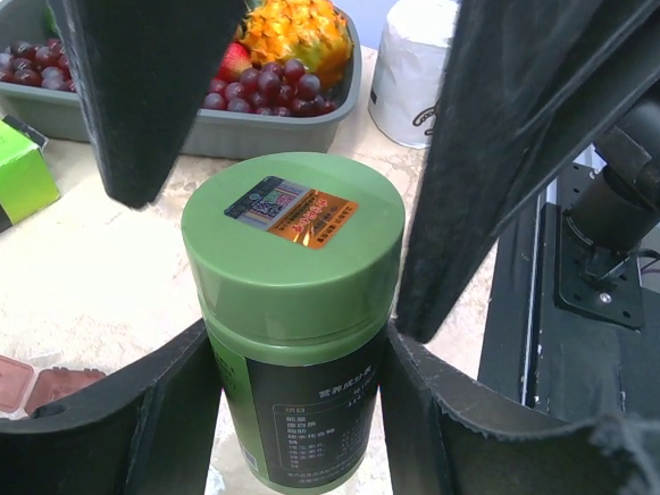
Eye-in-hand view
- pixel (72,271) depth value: 32.5 cm
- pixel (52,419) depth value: 6.9 cm
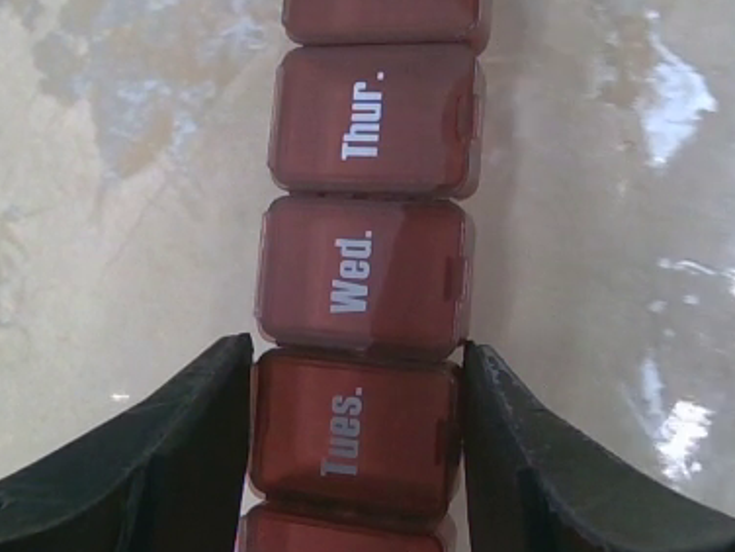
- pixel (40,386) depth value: 21.5 cm
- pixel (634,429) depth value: 17.8 cm
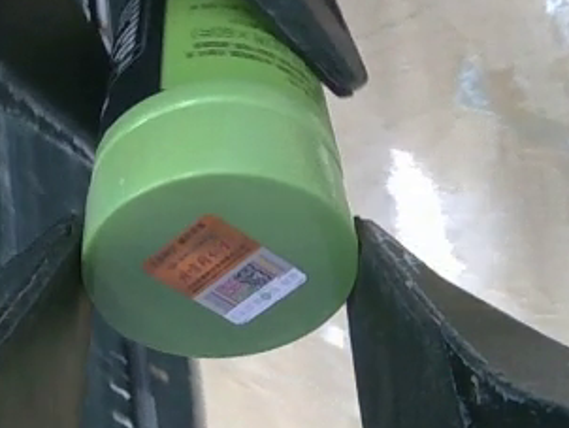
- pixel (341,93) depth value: 16.3 cm
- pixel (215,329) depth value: 14.0 cm
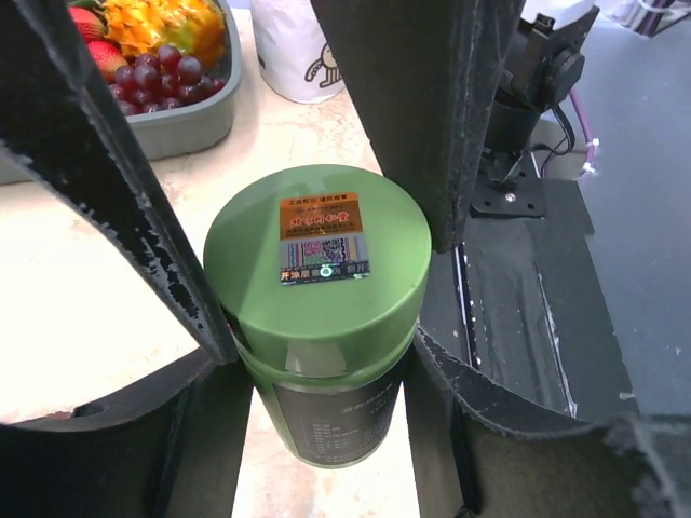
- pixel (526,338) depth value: 32.0 cm
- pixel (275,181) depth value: 10.5 cm
